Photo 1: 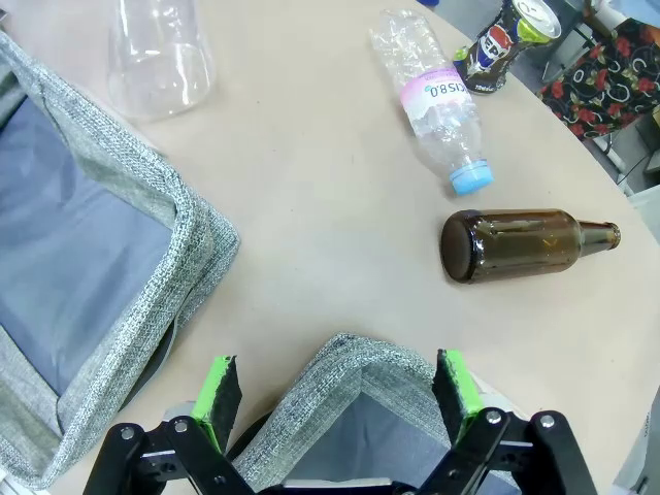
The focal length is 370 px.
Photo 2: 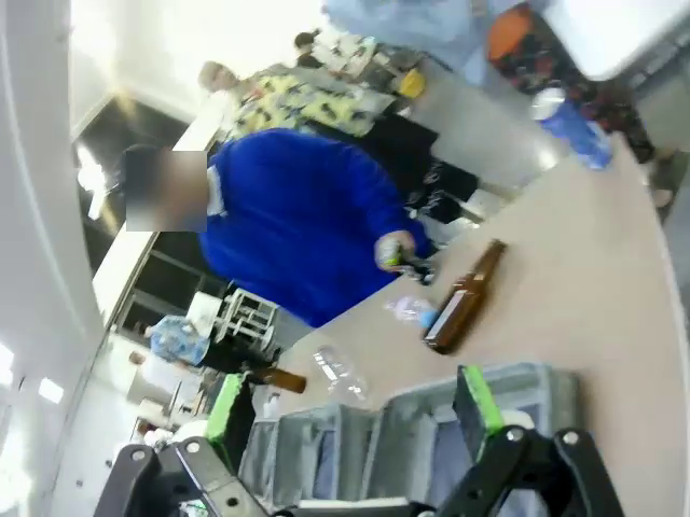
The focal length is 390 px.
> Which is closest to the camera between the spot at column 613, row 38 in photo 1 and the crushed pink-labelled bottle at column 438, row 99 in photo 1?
The crushed pink-labelled bottle at column 438, row 99 in photo 1.
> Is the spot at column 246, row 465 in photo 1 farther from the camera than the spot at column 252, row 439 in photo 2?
No.
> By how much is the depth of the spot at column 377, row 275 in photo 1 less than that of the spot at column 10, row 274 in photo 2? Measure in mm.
1807 mm.
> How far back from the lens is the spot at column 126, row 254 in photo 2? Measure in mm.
5138 mm.
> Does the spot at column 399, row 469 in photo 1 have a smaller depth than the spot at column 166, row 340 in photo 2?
Yes.
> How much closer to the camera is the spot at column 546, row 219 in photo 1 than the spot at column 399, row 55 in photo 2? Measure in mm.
4473 mm.
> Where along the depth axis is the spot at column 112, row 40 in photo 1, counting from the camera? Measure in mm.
271 mm.
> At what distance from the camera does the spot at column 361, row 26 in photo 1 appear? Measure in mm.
309 mm.
